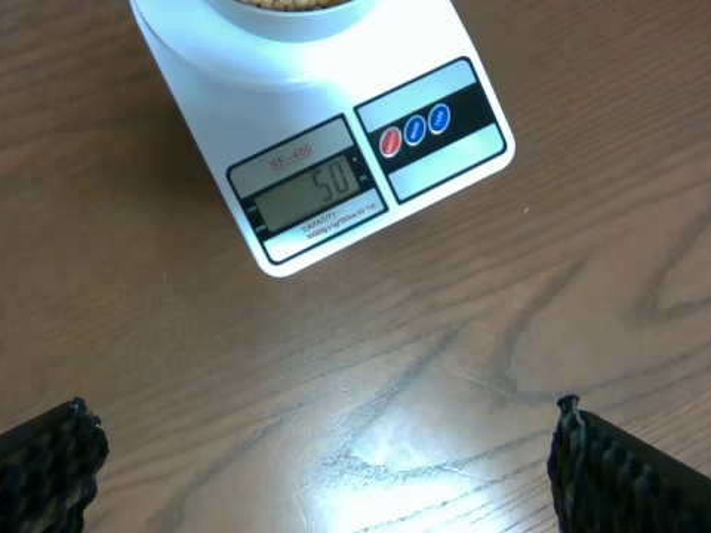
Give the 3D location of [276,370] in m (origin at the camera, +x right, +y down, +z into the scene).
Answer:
(-0.043, 0.056, 0.257)

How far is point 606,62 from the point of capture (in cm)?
28.7

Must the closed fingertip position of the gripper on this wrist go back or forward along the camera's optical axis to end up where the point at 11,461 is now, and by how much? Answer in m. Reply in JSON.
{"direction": "back", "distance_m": 0.025}

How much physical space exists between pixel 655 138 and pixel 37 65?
35.2cm

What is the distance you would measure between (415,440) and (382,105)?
179 mm

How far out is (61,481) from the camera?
0.08 m

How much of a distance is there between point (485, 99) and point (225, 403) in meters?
0.21

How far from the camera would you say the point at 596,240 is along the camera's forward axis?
280 mm

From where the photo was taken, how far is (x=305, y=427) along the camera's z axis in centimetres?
25.7

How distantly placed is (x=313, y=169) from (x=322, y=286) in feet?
0.21

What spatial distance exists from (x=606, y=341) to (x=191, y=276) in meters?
0.23

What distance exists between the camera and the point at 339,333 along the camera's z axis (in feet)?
0.86

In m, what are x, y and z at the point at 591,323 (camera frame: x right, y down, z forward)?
(0.133, 0.032, 0.277)

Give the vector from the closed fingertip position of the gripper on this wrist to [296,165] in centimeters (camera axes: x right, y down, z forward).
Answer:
(-2.4, -8.6, 14.9)

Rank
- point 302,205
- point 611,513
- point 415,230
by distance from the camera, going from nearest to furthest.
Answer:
point 611,513 → point 302,205 → point 415,230

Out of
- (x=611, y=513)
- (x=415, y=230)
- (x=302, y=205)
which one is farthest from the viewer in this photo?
(x=415, y=230)

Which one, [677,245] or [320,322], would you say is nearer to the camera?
[320,322]

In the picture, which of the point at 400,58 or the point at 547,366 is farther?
the point at 547,366

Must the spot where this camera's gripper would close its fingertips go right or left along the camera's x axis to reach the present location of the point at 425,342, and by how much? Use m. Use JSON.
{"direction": "right", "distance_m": 0.044}

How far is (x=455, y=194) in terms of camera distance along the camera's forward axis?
27.3cm

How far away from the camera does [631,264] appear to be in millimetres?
281

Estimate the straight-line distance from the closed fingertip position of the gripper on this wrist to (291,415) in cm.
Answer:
17.1

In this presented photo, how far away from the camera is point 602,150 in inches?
11.16

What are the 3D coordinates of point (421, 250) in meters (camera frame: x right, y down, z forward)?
(0.036, -0.009, 0.269)

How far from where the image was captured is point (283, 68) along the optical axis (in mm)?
232

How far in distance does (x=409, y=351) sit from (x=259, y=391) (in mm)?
84
